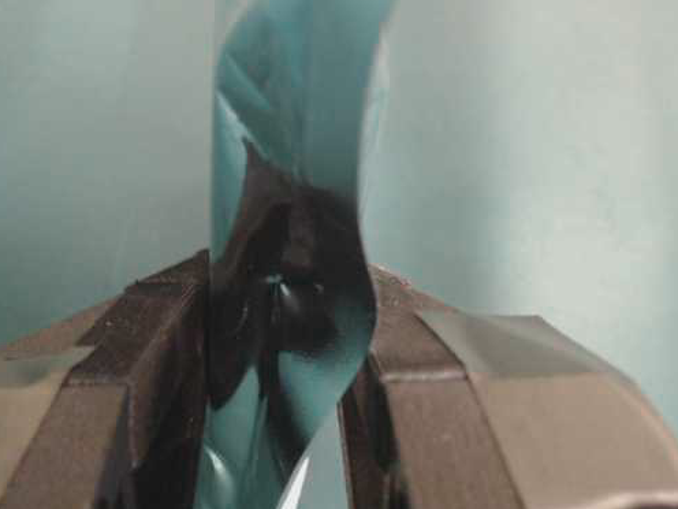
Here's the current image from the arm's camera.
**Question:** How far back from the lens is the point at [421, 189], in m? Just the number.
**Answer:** 0.187

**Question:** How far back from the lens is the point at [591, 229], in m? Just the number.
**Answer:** 0.187

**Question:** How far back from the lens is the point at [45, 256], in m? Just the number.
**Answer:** 0.167

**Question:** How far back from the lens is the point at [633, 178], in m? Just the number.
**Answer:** 0.194

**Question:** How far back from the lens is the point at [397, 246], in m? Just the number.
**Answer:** 0.181

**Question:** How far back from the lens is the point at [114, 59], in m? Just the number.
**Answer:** 0.192

